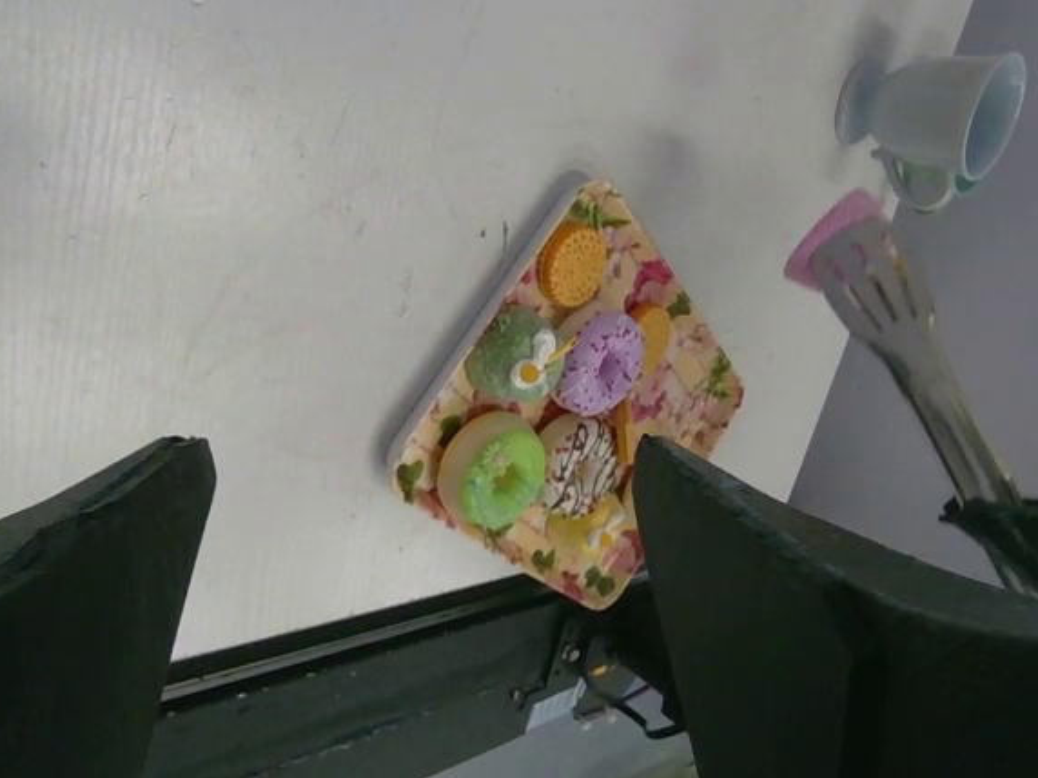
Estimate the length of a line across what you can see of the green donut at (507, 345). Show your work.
Real size ≈ 5.0 cm
Edges: (498, 397), (538, 316)
Apparent size = √((538 - 498)² + (397 - 316)²) = 90 px
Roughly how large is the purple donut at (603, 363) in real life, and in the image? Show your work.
Real size ≈ 6.4 cm
Edges: (579, 413), (628, 315)
Apparent size = √((628 - 579)² + (413 - 315)²) = 110 px
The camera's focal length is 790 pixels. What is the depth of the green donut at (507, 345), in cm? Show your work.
Depth = focal length · real size / apparent size = 790 · 5.0 / 90 = 43.9 cm
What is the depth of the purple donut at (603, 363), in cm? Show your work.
Depth = focal length · real size / apparent size = 790 · 6.4 / 110 = 46.0 cm
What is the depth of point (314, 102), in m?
0.338
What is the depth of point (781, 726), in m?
0.087
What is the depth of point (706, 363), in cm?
59.7
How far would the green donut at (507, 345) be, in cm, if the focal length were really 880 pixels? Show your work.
Depth = focal length · real size / apparent size = 880 · 5.0 / 90 = 48.9 cm
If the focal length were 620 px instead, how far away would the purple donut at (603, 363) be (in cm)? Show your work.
Depth = focal length · real size / apparent size = 620 · 6.4 / 110 = 36.1 cm
